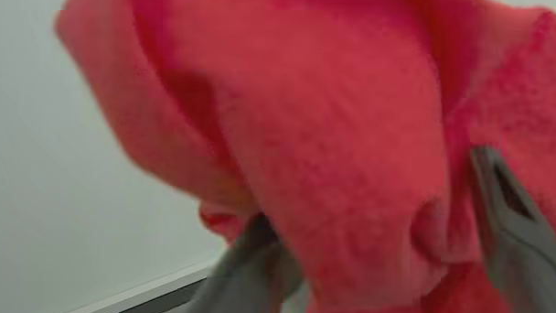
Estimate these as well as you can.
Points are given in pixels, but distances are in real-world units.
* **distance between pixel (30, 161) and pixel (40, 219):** 0.081 m
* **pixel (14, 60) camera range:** 0.512 m
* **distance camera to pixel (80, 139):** 0.587 m
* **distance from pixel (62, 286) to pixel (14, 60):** 0.318 m
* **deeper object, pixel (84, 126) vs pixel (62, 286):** pixel (62, 286)
